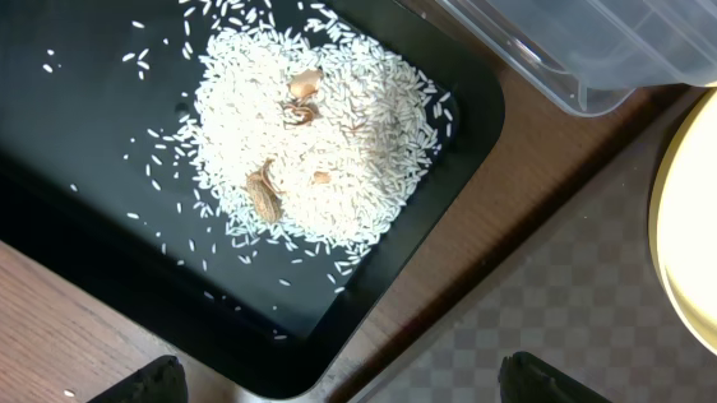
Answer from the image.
Q: Estimate the sideways and vertical offset of the black tray at pixel x=18, y=116 from the gripper's line of sight.
A) left by 17 cm, up by 3 cm
B) right by 17 cm, up by 3 cm
C) right by 17 cm, down by 3 cm
D) left by 17 cm, down by 3 cm
A: A)
Q: Where is the yellow plate at pixel x=698, y=197 left-right relative to the gripper fingers, and how far?
A) left by 18 cm
B) right by 18 cm
A: B)
Q: What's the depth of the yellow plate at pixel x=698, y=197 in this frame?
A) 21 cm
B) 15 cm
C) 11 cm
A: A)
Q: Project the fingertip-to-black tray at pixel x=18, y=116 vector onto the approach axis: how long is it?
A) 4 cm
B) 8 cm
C) 30 cm
D) 16 cm
A: D)
